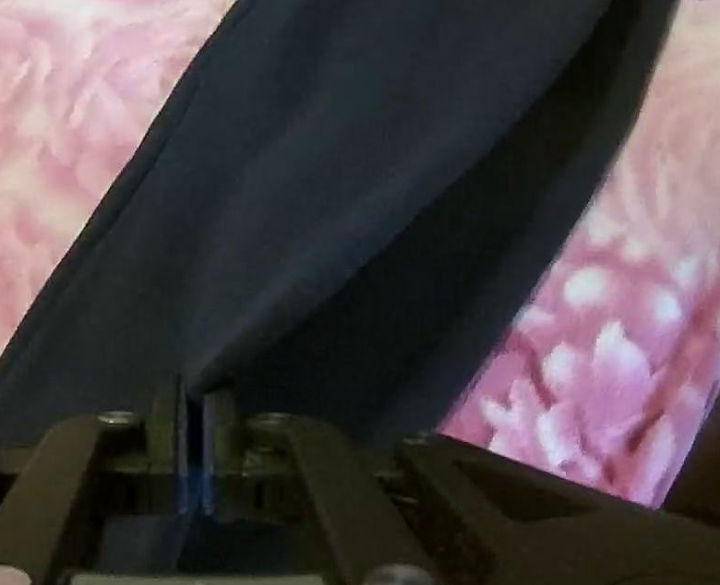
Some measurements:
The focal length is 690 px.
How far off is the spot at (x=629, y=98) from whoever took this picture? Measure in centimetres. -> Maybe 27.0 centimetres.
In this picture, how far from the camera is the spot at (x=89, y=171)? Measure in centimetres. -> 26.2 centimetres, roughly.
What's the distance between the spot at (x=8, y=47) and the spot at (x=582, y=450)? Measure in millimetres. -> ~319 millimetres
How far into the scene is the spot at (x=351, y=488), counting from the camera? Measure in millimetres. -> It's roughly 87 millimetres from the lens.
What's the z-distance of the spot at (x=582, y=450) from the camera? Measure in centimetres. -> The camera is 22.3 centimetres from the spot at (x=582, y=450).
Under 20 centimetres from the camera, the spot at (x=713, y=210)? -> No
